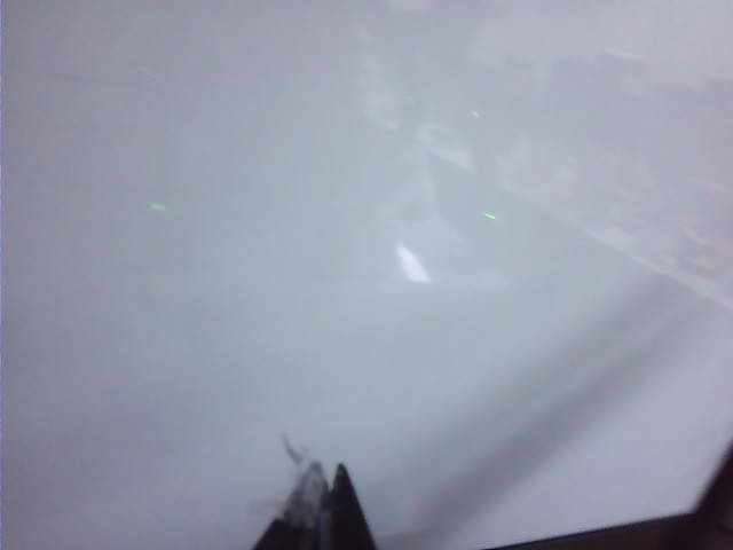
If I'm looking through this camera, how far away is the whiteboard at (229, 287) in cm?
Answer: 36.5 cm
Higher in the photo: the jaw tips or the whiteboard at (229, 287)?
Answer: the whiteboard at (229, 287)
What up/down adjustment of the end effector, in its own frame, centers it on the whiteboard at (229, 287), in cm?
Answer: down: 10.4 cm
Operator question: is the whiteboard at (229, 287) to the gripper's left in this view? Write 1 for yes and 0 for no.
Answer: 1
